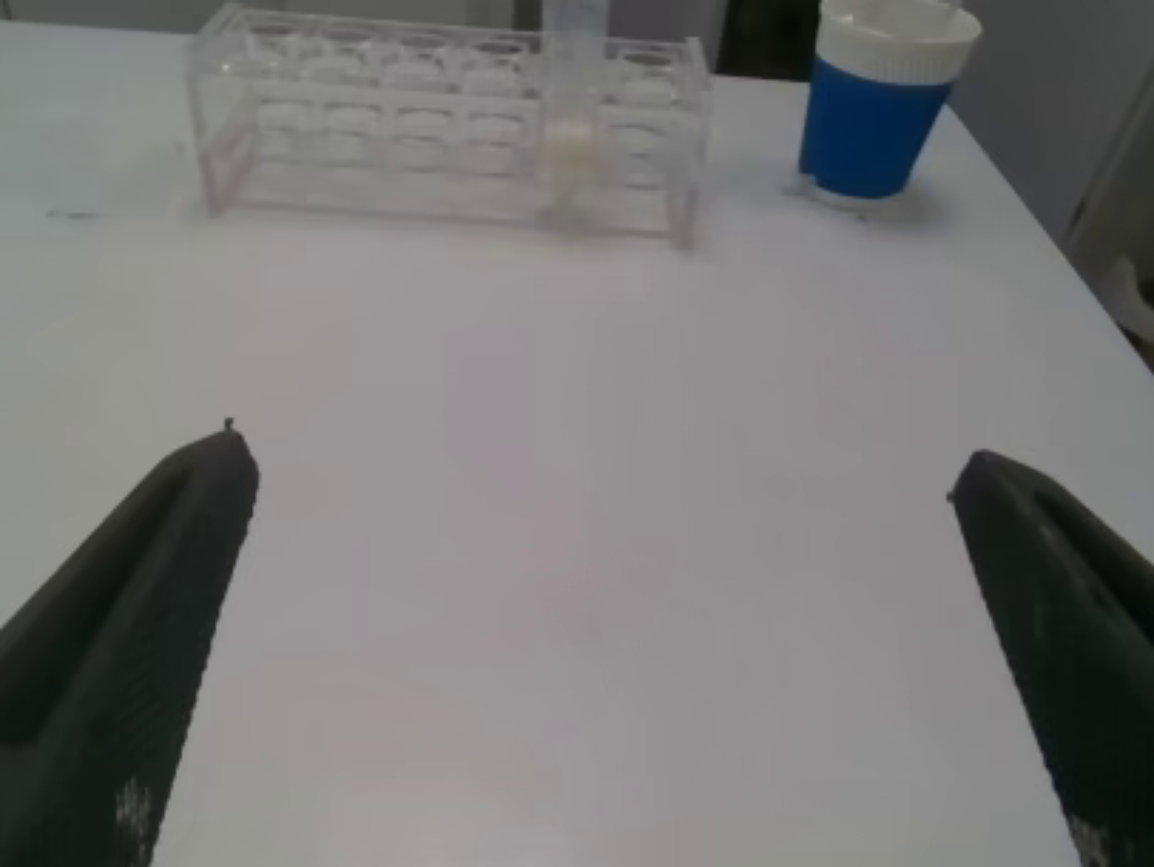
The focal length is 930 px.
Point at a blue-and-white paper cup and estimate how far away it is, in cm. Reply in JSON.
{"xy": [896, 38], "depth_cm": 42.4}
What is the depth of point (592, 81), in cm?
41.9
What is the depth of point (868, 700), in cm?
26.7
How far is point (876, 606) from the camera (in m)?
0.292
